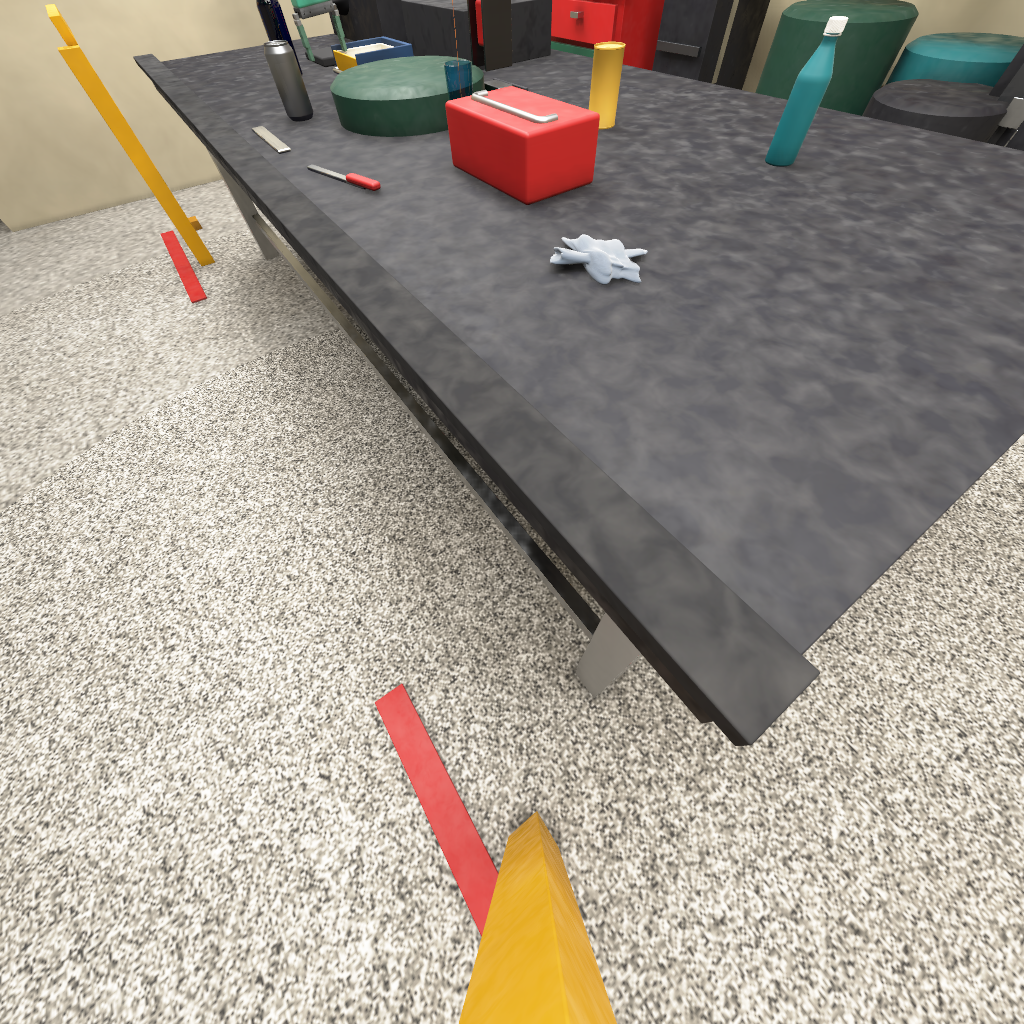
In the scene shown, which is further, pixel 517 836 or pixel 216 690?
pixel 216 690

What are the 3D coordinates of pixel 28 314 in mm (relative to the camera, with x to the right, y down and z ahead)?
(-2643, -1080, 2125)

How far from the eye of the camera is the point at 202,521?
1348 mm

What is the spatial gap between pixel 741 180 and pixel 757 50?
84.37 inches

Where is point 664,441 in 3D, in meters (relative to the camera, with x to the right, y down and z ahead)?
(0.172, -0.080, 0.439)

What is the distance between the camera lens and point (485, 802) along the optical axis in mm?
897

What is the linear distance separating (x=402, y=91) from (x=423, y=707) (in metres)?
1.590

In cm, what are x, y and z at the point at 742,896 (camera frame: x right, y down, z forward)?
(47.3, 78.9, 79.8)

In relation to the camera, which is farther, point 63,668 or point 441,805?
point 63,668

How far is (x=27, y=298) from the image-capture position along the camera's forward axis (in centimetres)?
221.9

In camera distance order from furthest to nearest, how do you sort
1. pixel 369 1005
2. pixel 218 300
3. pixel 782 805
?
pixel 218 300 > pixel 782 805 > pixel 369 1005

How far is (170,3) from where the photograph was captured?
8.123 ft

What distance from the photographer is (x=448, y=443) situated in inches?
47.38

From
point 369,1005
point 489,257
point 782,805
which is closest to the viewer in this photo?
point 489,257

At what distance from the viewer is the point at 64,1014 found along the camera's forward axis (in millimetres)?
746

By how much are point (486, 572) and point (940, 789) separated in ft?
3.879

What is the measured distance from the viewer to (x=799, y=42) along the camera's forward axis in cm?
140.4

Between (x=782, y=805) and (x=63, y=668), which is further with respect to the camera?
(x=63, y=668)

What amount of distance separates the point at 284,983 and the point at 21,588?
4.558ft

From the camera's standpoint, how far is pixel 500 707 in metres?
1.002

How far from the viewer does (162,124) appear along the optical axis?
2775 millimetres

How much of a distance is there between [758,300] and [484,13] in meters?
1.146

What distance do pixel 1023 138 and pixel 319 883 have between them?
273.2 centimetres
